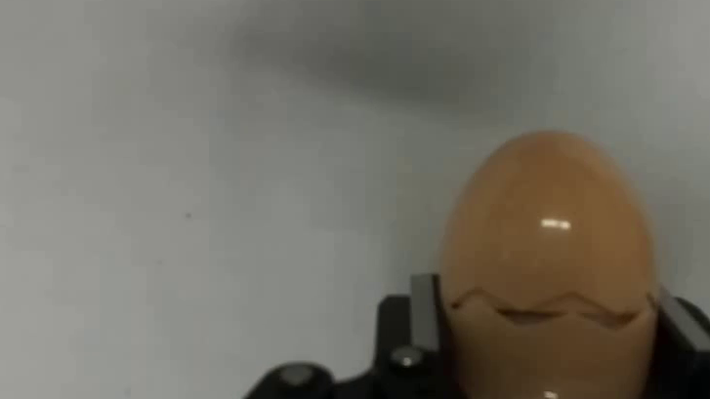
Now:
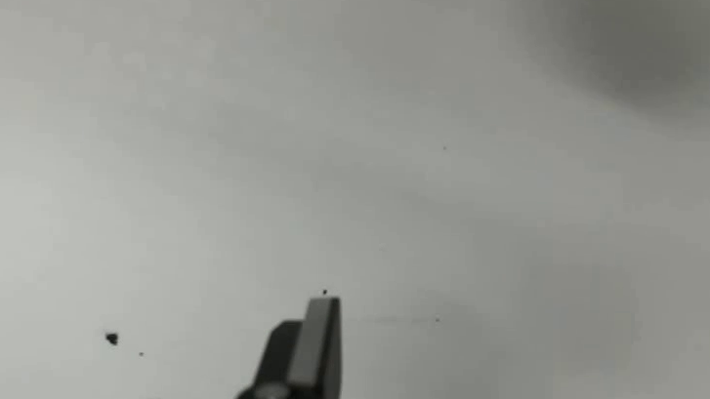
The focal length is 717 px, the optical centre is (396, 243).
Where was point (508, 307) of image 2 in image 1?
out of view
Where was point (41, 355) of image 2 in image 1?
out of view
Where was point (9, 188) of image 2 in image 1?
out of view
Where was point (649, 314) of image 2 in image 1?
out of view
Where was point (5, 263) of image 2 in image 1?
out of view
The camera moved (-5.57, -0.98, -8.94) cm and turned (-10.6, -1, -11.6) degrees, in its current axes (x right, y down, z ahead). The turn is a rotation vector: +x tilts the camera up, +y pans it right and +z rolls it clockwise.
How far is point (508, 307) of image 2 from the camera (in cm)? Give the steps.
Same point in image 1: out of view, so can't triangulate
Estimated depth ≈ 27.9 cm
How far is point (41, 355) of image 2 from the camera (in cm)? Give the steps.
Same point in image 1: out of view, so can't triangulate
Estimated depth ≈ 30.3 cm
